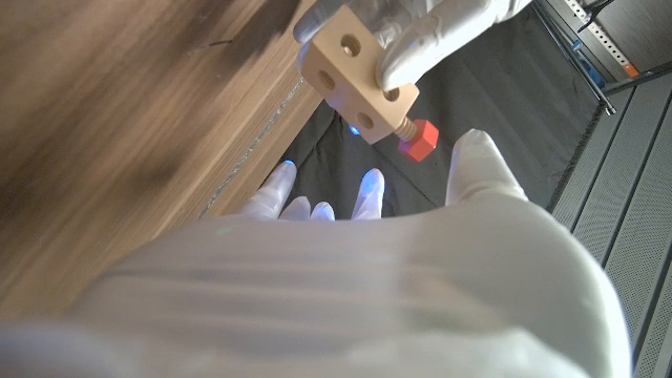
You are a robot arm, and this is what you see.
I need the actual distance from the screw near (420, 141) to the block near (353, 63), not the on-screen one. Use inches.
2.2 in

the block near (353, 63) or the screw near (420, 141) nearer to camera
The block

Can you tell how far pixel (71, 56) is from the camera, in inches?
3.3 in

How far away does pixel (222, 147) sit from the point where this was shot, in inches?
9.6 in

